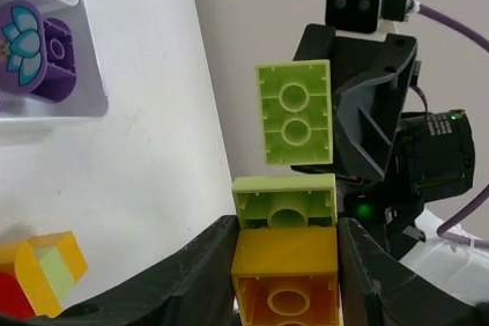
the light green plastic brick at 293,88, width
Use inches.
~1.0 inches
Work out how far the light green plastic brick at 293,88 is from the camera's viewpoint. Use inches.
~6.3 inches
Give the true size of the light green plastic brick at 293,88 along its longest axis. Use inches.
~1.4 inches
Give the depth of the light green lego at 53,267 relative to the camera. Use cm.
~28.4 centimeters
